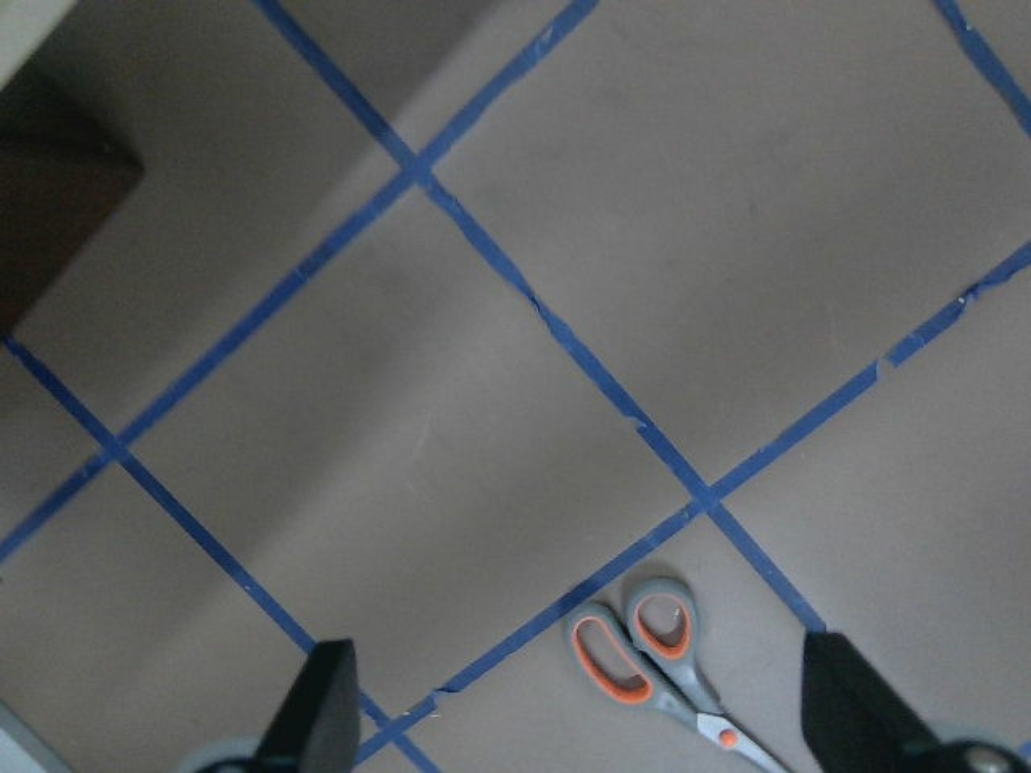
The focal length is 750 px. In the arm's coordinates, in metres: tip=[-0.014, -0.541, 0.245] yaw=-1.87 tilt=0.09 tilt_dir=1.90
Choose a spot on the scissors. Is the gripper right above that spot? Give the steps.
Scissors: pixel (621, 667)
Where the gripper would land: (574, 417)
Gap right in the picture ≈ 0.025 m
Gap up in the picture ≈ -0.152 m
Picture right, in the arm's axes = (cos(yaw), sin(yaw)) = (cos(-1.87), sin(-1.87)) = (-0.295, -0.956)
Picture up, in the arm's axes = (-sin(yaw), cos(yaw)) = (0.956, -0.295)
Move = gap right × picture right + gap up × picture up = 0.025 × (-0.295, -0.956) + (-0.152) × (0.956, -0.295) = (-0.153, 0.021) m
New position = tip + move = (-0.014, -0.541) + (-0.153, 0.021) = (-0.167, -0.520) m
Distance to move = √((-0.153)² + 0.021²) = 0.154 m
Lined up (within 0.02 m)? 0.154 ≥ 0.02, so no
